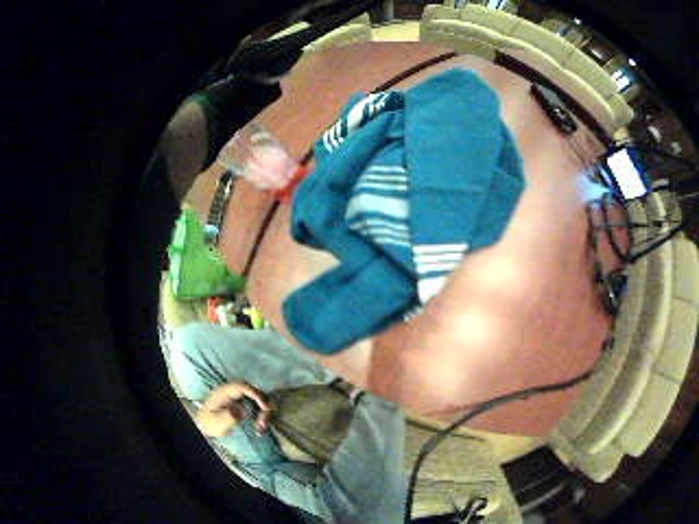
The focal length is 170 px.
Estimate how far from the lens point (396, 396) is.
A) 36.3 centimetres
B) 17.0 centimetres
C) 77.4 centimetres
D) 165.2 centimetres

B

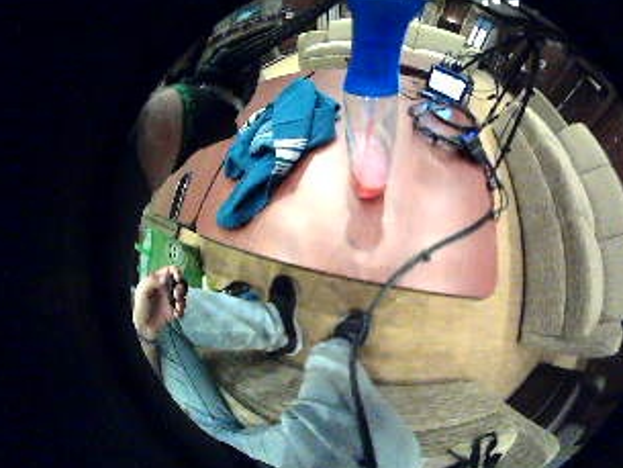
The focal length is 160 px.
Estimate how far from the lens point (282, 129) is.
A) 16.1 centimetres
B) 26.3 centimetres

B

